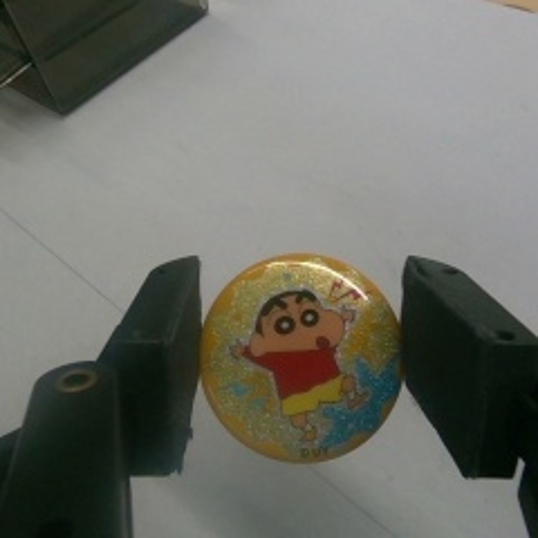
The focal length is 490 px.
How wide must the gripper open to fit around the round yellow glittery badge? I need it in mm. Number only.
36
